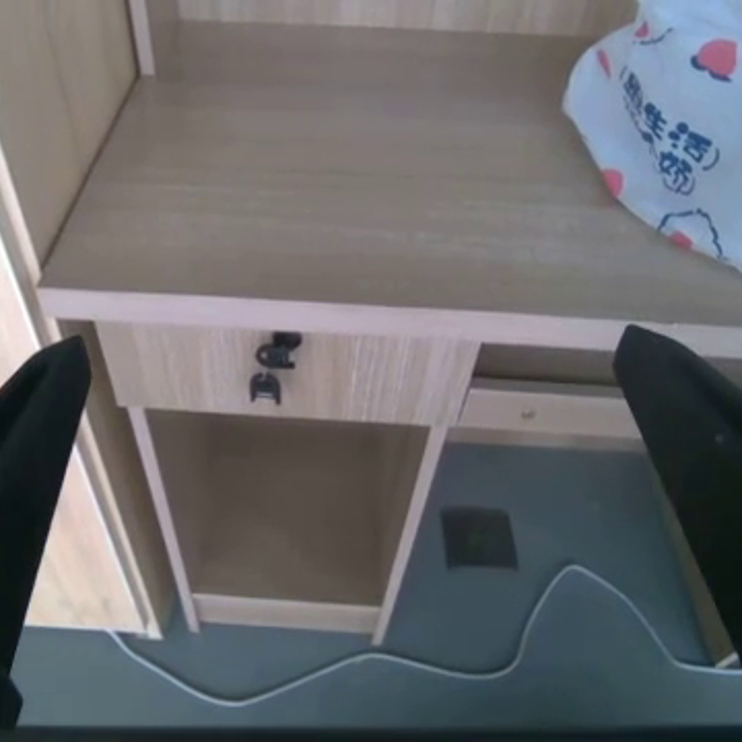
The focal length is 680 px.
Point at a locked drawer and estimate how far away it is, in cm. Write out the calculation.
Pixel: (196, 369)
Edges: (108, 364), (466, 383)
Size in the image = √((466 - 108)² + (383 - 364)²) = 359 px
Real size ≈ 28.1 cm
Depth = focal length · real size / size in the image = 680 · 28.1 / 359 = 53.2 cm
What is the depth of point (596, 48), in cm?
54.3
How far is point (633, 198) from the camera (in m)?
0.512
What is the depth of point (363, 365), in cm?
51.0
